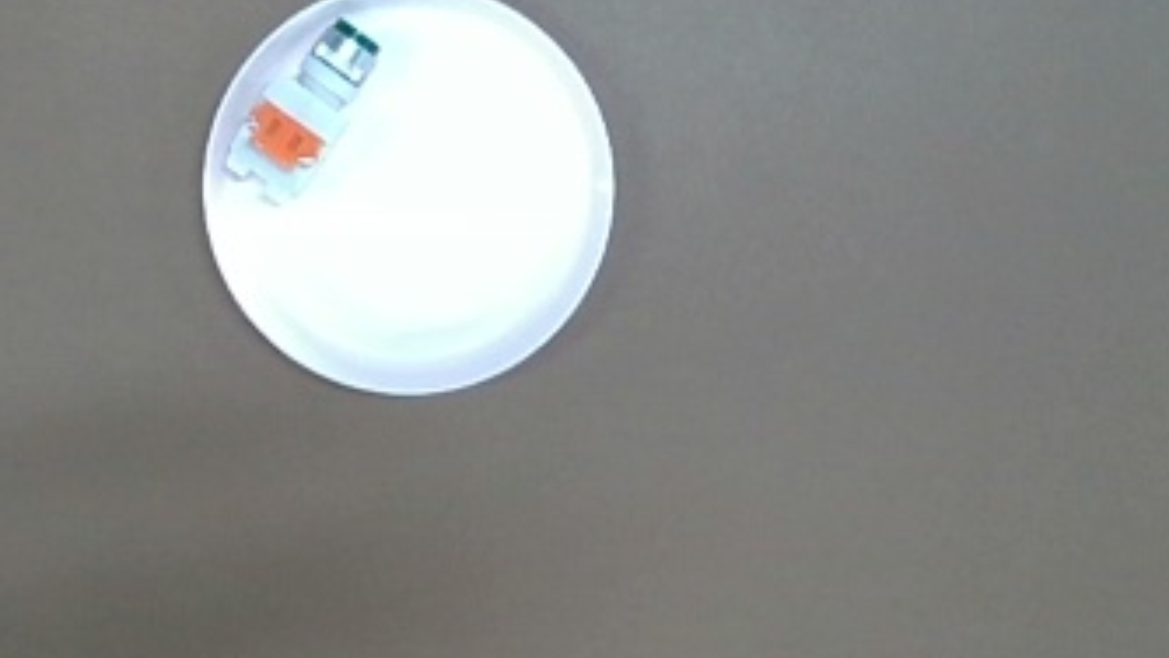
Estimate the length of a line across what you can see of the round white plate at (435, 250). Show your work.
True span ≈ 18.4 cm
Edge pixels: (204, 189), (610, 189)
Span in the image = 610 - 204 = 406 px
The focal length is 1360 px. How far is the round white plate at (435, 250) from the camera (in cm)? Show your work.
Depth = focal length × true span / span in the image = 1360 × 18.4 / 406 = 61.6 cm
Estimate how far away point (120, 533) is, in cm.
64.9
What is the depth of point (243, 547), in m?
0.648
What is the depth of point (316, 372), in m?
0.636
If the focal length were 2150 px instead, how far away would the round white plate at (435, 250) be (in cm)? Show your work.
Depth = focal length × true span / span in the image = 2150 × 18.4 / 406 = 97.4 cm
